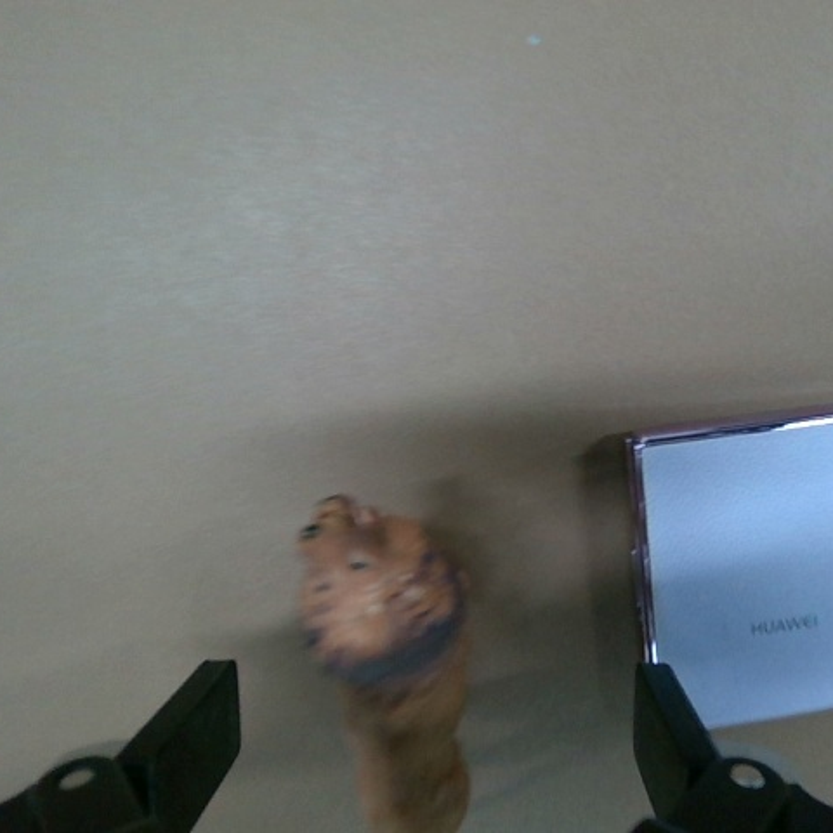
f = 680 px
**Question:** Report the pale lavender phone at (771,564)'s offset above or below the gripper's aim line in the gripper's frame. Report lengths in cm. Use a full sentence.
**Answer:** Seen from the wrist camera, the pale lavender phone at (771,564) sits off the gripper axis vertically, at 2.1 centimetres up.

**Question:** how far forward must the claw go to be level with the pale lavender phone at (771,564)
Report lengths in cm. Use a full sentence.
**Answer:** Looking down the gripper's axis, the fingertips are behind the pale lavender phone at (771,564) by 2.5 centimetres.

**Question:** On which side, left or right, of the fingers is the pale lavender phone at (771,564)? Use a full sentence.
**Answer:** The lateral correction needed for the pale lavender phone at (771,564) is to the right.

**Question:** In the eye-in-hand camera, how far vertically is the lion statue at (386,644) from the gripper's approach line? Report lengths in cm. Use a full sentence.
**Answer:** In the gripper's frame, the lion statue at (386,644) sits relative to its pointing line, up or down, at 2.3 centimetres up.

